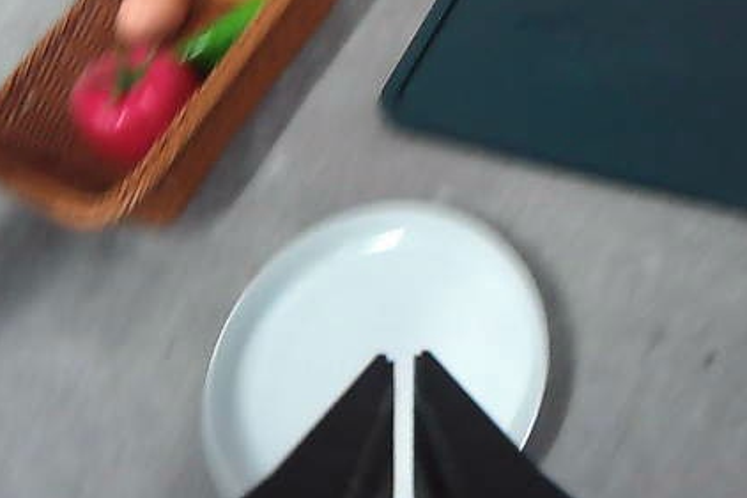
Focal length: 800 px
the white plate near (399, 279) lateral position vs fingertips ... 1 mm left
depth of the white plate ... 441 mm
the glossy red tomato offset from the fingertips along pointing direction ... 389 mm
sideways alignment to the glossy red tomato ... 179 mm left
